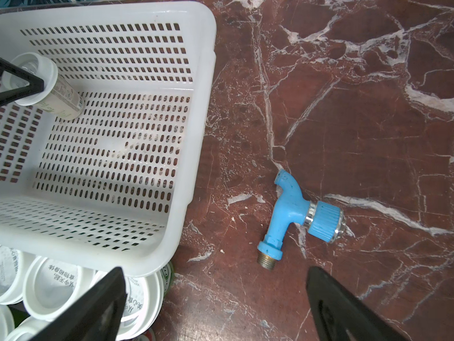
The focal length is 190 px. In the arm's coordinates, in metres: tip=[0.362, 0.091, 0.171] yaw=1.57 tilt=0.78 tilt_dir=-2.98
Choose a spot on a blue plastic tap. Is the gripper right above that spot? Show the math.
Blue plastic tap: pixel (294, 212)
Spot straight below the gripper: (235, 249)
Error right in the image ≈ 0.070 m
Error up in the image ≈ 0.040 m
Image right, in the arm's axes = (cos(yaw), sin(yaw)) = (cos(1.57), sin(1.57)) = (0.001, 1.000)
Image up, in the arm's axes = (-sin(yaw), cos(yaw)) = (-1.000, 0.001)
Move = error right × image right + error up × image up = 0.070 × (0.001, 1.000) + 0.040 × (-1.000, 0.001) = (-0.040, 0.070) m
New position = tip + move = (0.362, 0.091) + (-0.040, 0.070) = (0.322, 0.161) m
Length of the move = √((-0.040)² + 0.070²) = 0.081 m
Lined up (within 0.02 m)? 0.081 ≥ 0.02, so no
